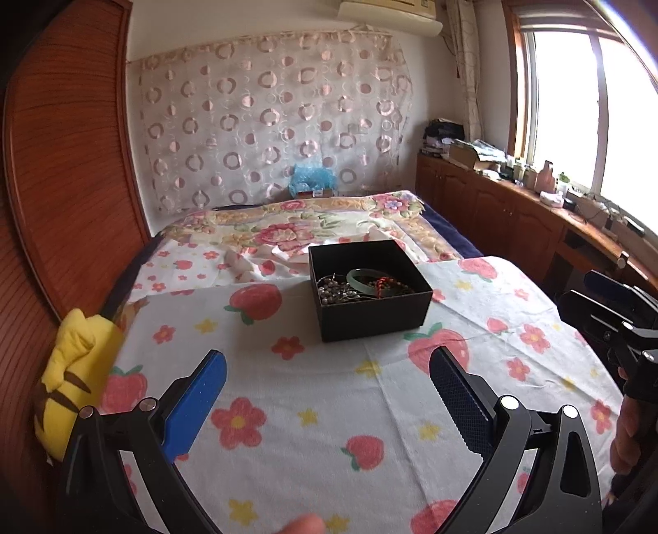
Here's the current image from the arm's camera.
Distance of pixel (482, 223) from the lens? A rough figure will do. Answer: About 1.4 m.
Distance of pixel (357, 157) from the lens? A rough figure will do. Answer: About 1.9 m.
Distance of pixel (348, 152) from the lens? A rough figure will do. Answer: About 1.9 m.
Distance of pixel (258, 215) from the lens? A rough figure will do. Answer: About 1.3 m.
Distance of pixel (137, 175) from the lens? A rough figure will do. Answer: About 1.6 m.
Distance of pixel (386, 157) from the lens? A rough figure will do. Answer: About 1.9 m.
Could you check if pixel (262, 362) is closer to the camera than 0.4 m? Answer yes or no. Answer: Yes.
